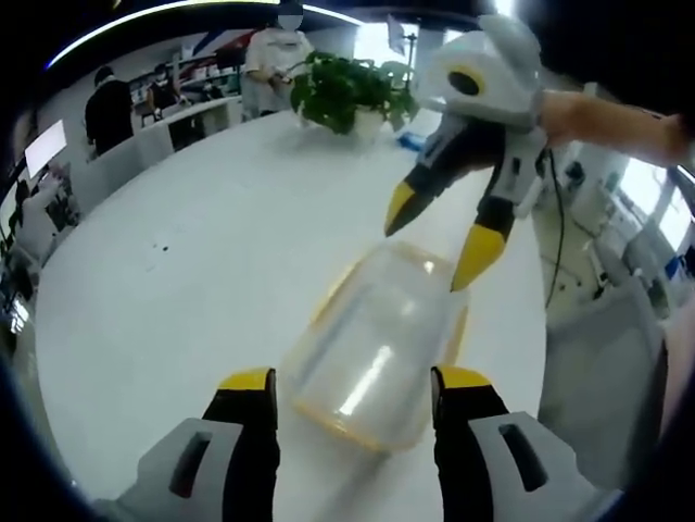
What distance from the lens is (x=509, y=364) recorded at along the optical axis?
0.213 m

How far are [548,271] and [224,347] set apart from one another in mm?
2104

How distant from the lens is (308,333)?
0.235m

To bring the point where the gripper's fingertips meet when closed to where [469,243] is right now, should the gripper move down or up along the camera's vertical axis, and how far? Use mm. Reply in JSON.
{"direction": "up", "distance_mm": 62}

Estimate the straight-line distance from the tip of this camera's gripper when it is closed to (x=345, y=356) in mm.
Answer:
107

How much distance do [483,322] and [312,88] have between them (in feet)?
2.077

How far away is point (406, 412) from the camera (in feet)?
0.597

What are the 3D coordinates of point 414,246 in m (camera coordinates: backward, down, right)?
(-0.341, -0.022, 0.090)

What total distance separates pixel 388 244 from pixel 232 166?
461 millimetres

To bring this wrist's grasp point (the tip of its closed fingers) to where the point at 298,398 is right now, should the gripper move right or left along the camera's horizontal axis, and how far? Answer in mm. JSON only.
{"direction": "left", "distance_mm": 51}

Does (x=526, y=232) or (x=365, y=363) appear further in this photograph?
(x=526, y=232)

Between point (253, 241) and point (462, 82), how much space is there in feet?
1.057

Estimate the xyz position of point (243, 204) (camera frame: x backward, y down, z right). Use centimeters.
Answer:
(-38.8, -10.4, -20.7)

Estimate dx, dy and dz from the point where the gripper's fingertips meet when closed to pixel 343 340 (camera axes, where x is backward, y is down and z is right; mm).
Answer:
(-108, 33, -9)

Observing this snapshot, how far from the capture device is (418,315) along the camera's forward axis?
259 millimetres

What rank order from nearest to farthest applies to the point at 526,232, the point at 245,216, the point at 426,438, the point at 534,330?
the point at 426,438
the point at 534,330
the point at 245,216
the point at 526,232

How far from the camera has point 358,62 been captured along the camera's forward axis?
461mm

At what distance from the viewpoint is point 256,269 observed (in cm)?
28.8

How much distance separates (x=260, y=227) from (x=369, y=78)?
0.476 meters

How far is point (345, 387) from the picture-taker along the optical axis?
7.79 inches

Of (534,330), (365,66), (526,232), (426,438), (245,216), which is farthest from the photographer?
(365,66)

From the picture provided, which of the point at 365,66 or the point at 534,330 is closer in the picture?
the point at 534,330

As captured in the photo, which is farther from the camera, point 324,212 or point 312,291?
point 324,212

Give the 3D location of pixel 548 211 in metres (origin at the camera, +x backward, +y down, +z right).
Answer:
(-2.131, -0.634, 2.494)

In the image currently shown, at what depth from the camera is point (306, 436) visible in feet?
0.526

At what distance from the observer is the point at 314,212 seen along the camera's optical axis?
381mm

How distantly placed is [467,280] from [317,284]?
184 mm
